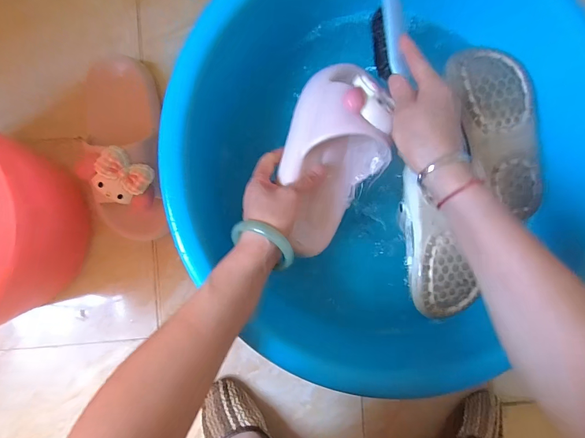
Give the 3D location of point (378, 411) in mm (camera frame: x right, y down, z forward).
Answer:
(134, 302, 505)

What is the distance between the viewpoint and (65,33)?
1.619 feet

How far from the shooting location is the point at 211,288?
277mm

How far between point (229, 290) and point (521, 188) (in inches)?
15.19

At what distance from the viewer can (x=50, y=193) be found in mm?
388

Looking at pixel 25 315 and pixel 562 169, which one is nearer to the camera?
pixel 562 169

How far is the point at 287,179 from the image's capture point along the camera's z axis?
0.374 metres

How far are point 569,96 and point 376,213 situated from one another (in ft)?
0.848

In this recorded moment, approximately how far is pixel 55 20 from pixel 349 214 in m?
0.512

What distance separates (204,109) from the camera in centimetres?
35.0

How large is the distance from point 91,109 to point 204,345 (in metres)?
0.404

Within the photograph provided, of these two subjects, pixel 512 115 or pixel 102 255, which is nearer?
pixel 512 115

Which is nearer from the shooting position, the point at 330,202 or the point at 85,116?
the point at 330,202

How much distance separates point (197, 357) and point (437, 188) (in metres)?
0.241

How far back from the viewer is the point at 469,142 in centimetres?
41.1

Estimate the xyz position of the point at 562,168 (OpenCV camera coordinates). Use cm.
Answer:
(32.5, -6.1, 39.1)

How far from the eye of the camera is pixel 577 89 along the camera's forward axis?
0.377 metres

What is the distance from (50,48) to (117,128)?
15.4 cm

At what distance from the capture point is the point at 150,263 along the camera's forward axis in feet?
1.595

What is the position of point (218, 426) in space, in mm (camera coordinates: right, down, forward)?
(-104, 292, 457)

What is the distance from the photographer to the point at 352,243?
423mm
